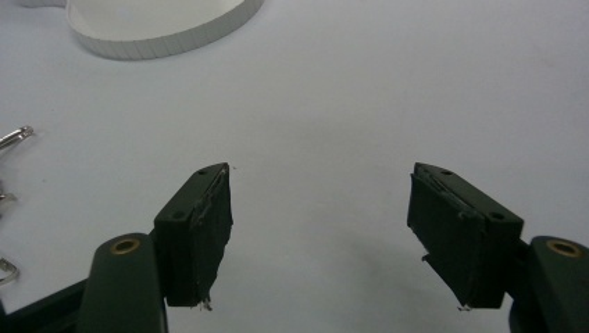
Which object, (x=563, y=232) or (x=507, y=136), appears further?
(x=507, y=136)

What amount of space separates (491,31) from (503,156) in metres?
0.108

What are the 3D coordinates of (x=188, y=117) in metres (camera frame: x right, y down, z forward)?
(-0.065, -0.030, 0.184)

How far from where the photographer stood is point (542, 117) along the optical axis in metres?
0.162

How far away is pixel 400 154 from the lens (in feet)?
0.511

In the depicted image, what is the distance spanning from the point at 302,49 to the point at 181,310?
0.574ft

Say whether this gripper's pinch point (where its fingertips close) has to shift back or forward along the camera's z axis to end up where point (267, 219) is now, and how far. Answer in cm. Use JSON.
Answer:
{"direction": "forward", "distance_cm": 3.0}

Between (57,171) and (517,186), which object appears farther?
(57,171)

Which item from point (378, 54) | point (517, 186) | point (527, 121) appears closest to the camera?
point (517, 186)

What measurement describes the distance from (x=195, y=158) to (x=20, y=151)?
111mm

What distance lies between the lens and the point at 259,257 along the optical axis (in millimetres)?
132

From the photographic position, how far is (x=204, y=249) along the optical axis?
7.3cm

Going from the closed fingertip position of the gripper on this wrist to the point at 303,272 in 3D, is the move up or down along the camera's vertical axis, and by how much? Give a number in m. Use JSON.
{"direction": "down", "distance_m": 0.038}

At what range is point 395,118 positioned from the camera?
0.170 m

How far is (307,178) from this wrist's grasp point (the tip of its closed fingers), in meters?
0.040

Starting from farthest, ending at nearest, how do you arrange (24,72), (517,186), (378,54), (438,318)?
(24,72), (378,54), (517,186), (438,318)

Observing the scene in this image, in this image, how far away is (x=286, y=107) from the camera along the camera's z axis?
182 millimetres

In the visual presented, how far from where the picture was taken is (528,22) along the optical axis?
20.8 cm

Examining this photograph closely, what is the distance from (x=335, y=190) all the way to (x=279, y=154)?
0.036 meters

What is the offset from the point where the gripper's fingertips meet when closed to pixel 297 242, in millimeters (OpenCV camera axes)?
(-7, 27, 22)

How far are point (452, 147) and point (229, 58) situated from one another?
154mm

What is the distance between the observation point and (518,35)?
0.659 feet

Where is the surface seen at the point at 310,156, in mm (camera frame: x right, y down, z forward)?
(9, -5, 160)

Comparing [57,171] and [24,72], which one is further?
[24,72]

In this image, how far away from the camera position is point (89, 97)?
0.666ft

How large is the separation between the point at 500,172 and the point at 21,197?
24.7 cm

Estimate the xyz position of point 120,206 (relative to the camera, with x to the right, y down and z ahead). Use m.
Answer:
(-0.088, 0.020, 0.153)
